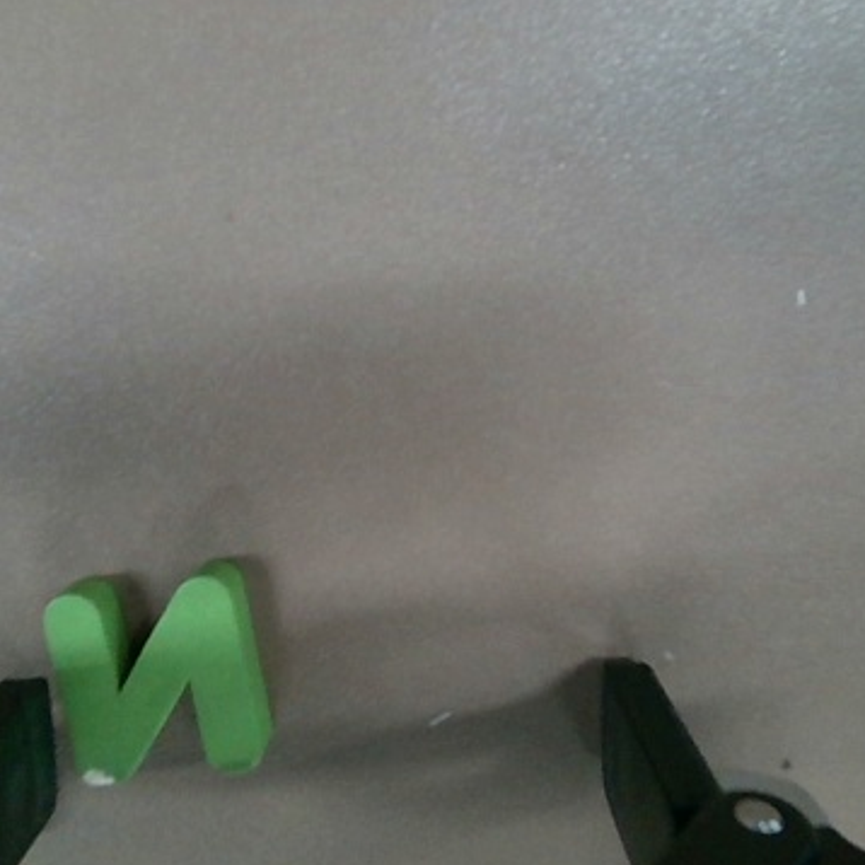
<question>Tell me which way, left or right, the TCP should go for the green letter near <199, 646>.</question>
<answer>left</answer>
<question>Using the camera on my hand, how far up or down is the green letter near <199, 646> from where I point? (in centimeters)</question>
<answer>up: 1.6</answer>
